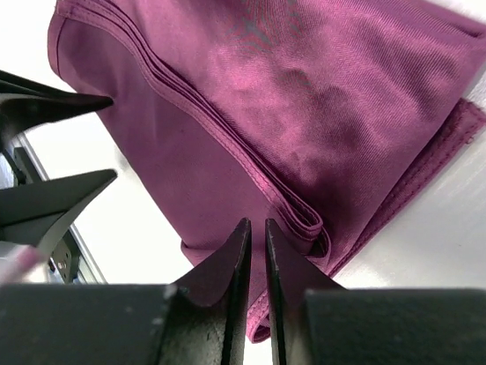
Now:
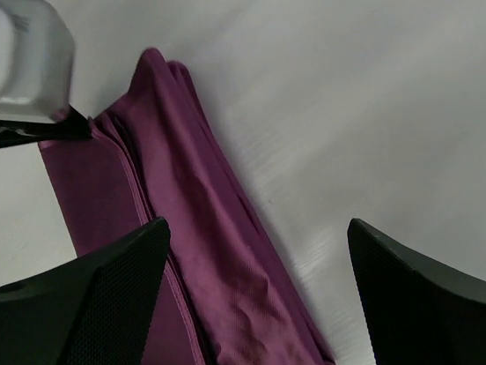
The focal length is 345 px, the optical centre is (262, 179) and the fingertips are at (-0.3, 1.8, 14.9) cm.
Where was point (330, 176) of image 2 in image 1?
out of view
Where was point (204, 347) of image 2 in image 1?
[265, 167]
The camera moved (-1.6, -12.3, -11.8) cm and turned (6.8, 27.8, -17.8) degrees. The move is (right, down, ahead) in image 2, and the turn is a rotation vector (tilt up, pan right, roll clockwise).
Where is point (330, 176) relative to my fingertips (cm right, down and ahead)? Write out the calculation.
Same point in image 1: out of view, so can't triangulate
Depth by eye ≈ 23.7 cm
Right of the camera = (x − centre x) × depth / focal length = (330 − 262) × 23.7 / 345 = 4.7 cm
Down from the camera = (y − centre y) × depth / focal length = (176 − 179) × 23.7 / 345 = -0.2 cm
From the fingertips = (right, down, depth) − fingertips = (4.7, -0.2, 23.7) − (-0.3, 1.8, 14.9) = (5.0, -2.0, 8.8) cm
Between the fingers? no
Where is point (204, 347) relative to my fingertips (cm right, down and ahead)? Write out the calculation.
Same point in image 1: (265, 167)
Lens distortion: small
Without the rotation = (265, 167) rotated by (-6.8, -27.8, 17.8) degrees = (84, 182)
Shift in y = 182 − 347 = -165 px
Pixels from centre = 182 − 179 = 3 px
Depth = (focal length × move down − pixels from centre × move ahead) / shift = (345 × (-12.3) − 3 × (-11.8)) / (-165) = (-4243.5 − (-35.4)) / (-165) = -4208.1 / (-165) = 25.5 cm
Right of the camera ≈ -4.3 cm
Down from the camera ≈ 12.7 cm
From the fingertips = (right, down, depth) − fingertips = (-4.3, 12.7, 25.5) − (-0.3, 1.8, 14.9) = (-4.0, 10.9, 10.6) cm
Between the fingers? no
